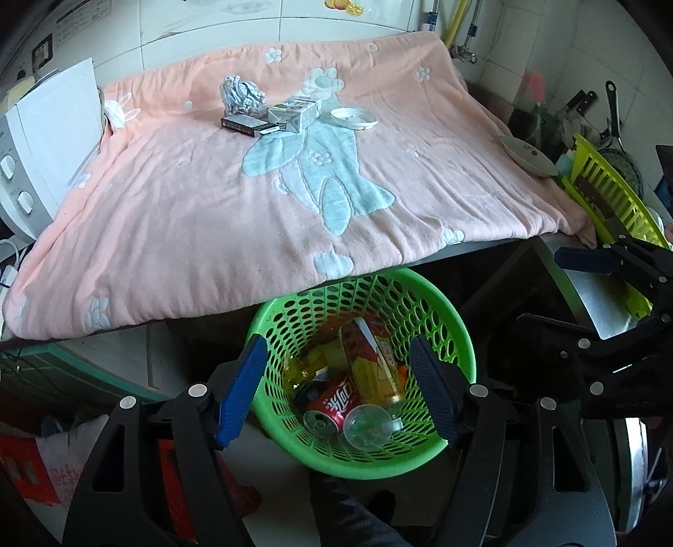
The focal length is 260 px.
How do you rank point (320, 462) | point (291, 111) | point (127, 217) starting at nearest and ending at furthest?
1. point (320, 462)
2. point (127, 217)
3. point (291, 111)

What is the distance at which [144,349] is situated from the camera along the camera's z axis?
1.593 ft

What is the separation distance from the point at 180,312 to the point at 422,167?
39.0 centimetres

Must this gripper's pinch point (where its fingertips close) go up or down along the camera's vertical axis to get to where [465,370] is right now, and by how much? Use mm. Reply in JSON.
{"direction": "down", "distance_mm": 86}

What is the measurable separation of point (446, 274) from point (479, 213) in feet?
1.596

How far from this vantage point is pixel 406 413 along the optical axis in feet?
1.143

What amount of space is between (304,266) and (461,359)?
0.731 ft

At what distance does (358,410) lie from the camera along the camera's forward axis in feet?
0.999

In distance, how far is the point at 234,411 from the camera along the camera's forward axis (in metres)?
0.074

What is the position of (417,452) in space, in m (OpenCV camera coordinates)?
(0.083, 0.189, 0.215)

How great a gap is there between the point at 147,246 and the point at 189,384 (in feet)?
2.111

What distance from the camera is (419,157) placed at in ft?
1.325

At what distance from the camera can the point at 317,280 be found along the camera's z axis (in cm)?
23.2

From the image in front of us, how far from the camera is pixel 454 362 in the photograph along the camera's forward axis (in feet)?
0.988

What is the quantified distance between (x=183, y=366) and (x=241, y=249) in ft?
2.199

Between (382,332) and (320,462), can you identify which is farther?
(382,332)

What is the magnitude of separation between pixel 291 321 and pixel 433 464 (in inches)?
34.10

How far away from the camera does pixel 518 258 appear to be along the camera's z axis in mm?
420

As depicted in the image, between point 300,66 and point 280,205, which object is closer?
point 280,205

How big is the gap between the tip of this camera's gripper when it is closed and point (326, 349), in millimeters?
303

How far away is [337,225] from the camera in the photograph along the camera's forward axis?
28.1 centimetres

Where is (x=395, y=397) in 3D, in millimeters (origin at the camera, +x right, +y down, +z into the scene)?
(77, 173, 321)

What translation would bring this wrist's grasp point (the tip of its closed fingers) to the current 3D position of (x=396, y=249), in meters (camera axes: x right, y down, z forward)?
(0.058, -0.057, 0.128)

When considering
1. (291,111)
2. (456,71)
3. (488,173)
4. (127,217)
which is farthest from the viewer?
(456,71)

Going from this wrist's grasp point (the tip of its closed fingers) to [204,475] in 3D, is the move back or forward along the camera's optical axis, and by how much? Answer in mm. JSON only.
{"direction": "back", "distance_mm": 91}

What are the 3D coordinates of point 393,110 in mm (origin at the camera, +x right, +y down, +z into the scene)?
(130, -387, 529)

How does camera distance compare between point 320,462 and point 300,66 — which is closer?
point 320,462
